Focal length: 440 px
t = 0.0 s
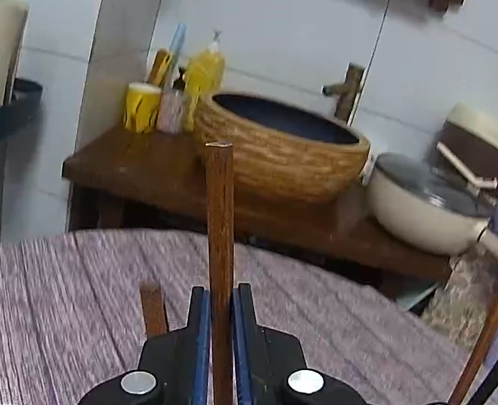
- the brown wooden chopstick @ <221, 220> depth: 117 mm
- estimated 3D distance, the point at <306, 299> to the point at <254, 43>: 754 mm
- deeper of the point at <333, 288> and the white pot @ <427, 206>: the white pot @ <427, 206>
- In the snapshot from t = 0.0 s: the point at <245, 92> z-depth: 1050 mm
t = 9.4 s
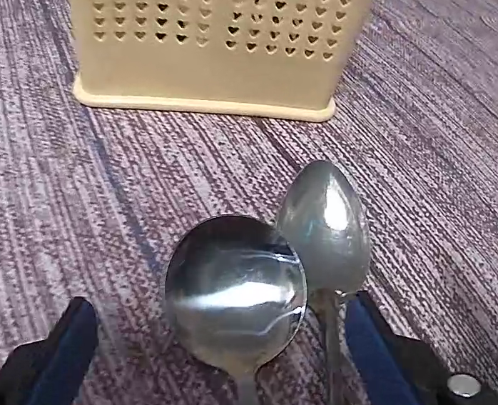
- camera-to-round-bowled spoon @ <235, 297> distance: 124 mm
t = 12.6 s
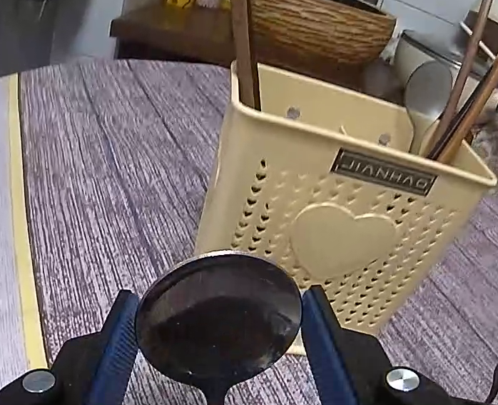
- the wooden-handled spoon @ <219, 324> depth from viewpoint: 110 mm
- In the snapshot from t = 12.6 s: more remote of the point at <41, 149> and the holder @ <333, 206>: the point at <41, 149>
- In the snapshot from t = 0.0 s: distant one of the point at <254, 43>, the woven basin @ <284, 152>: the point at <254, 43>
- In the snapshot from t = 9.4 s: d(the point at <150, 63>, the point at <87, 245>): 85 mm
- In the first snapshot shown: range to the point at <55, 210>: 874 mm
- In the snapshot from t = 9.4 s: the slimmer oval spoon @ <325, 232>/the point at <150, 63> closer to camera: the slimmer oval spoon @ <325, 232>
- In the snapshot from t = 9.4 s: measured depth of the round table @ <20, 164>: 164 mm
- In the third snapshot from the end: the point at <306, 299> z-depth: 574 mm
